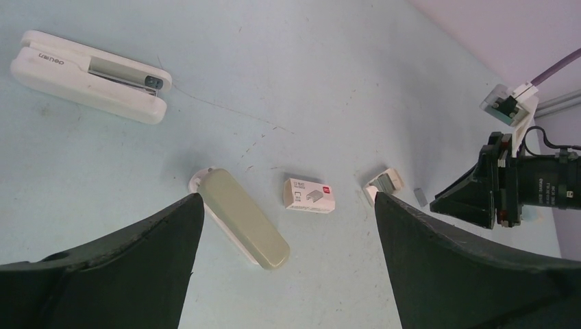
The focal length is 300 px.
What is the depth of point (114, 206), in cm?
23.7
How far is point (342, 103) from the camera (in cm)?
41.0
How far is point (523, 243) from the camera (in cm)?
57.6
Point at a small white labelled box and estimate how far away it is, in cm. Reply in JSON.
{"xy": [307, 195], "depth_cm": 31.2}
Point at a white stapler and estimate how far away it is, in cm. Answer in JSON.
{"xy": [65, 68], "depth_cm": 21.9}
